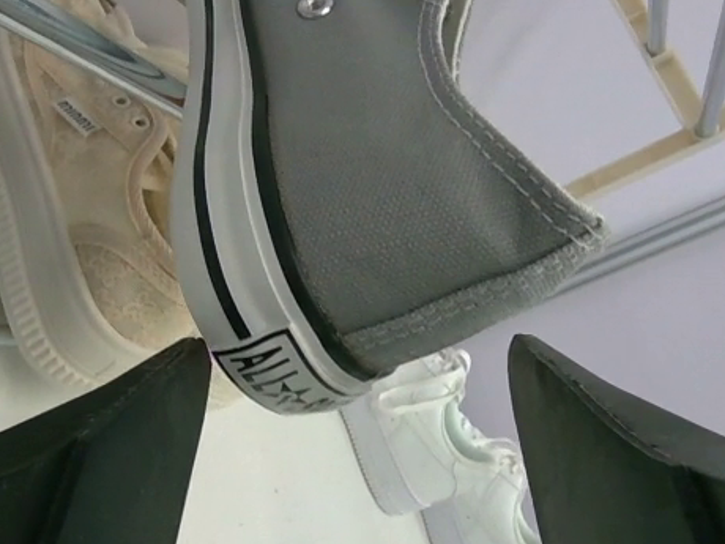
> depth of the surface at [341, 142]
115 millimetres.
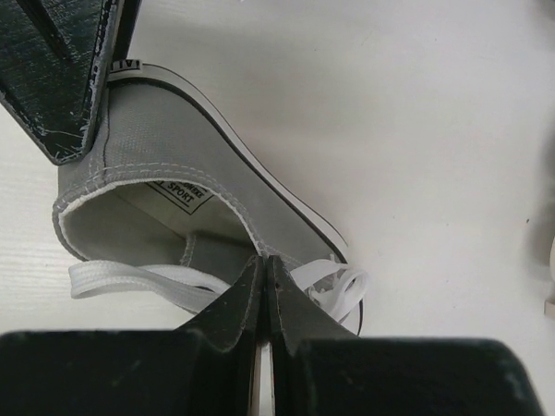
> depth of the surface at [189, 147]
136 millimetres.
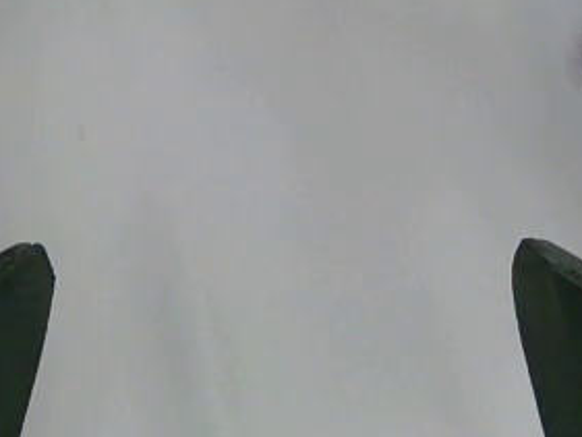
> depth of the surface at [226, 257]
400 millimetres.
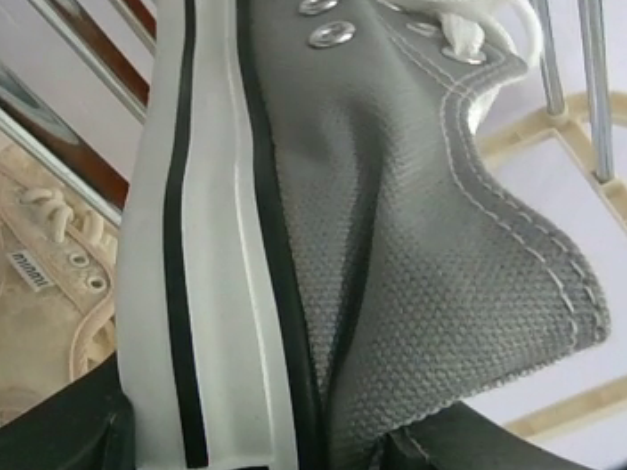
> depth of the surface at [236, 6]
139 millimetres.
